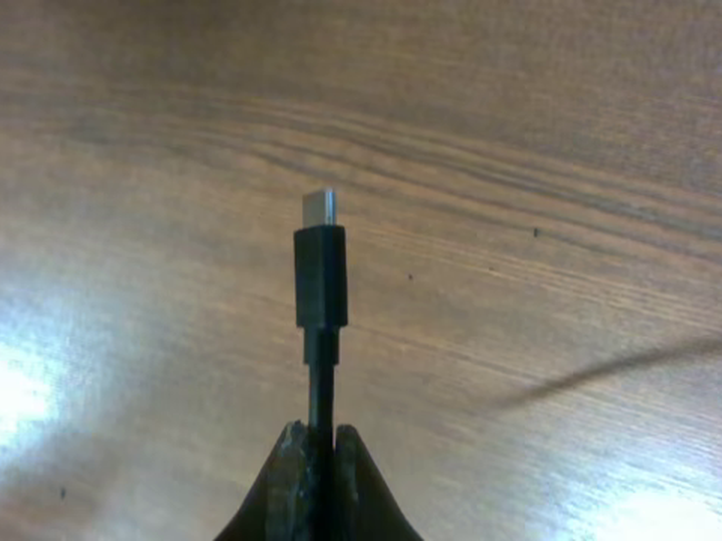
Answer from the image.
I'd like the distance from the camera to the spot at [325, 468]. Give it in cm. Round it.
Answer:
Looks like 8 cm.
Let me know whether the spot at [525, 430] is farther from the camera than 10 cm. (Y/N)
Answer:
Y
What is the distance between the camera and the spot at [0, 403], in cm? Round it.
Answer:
29 cm, roughly.
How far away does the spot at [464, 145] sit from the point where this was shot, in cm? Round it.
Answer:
I'd say 25 cm.
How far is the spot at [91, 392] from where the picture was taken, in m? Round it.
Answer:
The depth is 0.28 m.
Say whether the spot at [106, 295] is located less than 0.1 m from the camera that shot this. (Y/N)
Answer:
N
